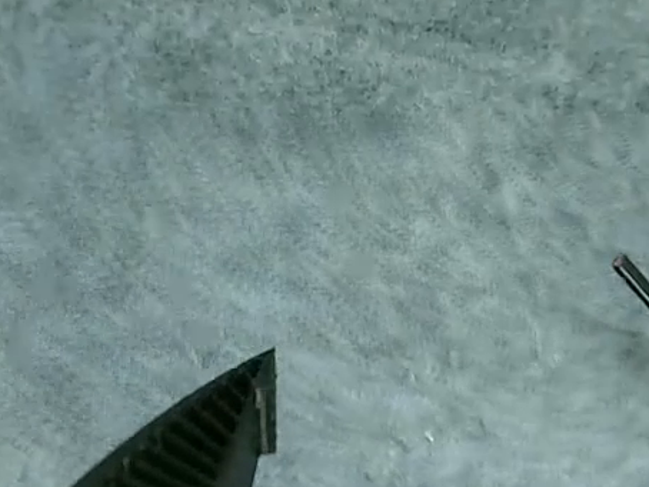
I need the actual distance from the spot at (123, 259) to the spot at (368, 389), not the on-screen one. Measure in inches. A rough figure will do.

3

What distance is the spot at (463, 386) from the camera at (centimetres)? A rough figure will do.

19

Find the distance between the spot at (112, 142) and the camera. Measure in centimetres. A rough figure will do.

20

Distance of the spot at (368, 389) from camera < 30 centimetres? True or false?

true

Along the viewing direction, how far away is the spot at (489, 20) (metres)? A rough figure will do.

0.18

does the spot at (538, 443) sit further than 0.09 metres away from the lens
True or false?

true

